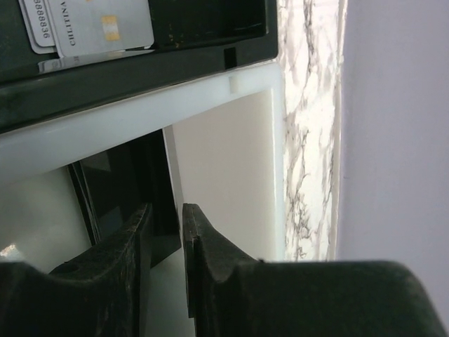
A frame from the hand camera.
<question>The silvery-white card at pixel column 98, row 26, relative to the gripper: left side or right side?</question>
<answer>Left.</answer>
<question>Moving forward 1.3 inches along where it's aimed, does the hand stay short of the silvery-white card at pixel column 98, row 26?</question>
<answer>Yes.</answer>
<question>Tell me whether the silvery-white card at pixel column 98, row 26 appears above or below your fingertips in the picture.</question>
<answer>Above.</answer>
